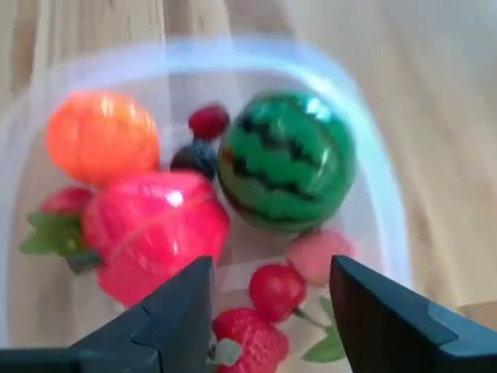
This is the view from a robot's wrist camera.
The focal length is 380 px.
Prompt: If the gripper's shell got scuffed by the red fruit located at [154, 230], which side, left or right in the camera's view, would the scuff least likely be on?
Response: right

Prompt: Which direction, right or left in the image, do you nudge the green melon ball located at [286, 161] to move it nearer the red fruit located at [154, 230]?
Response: left

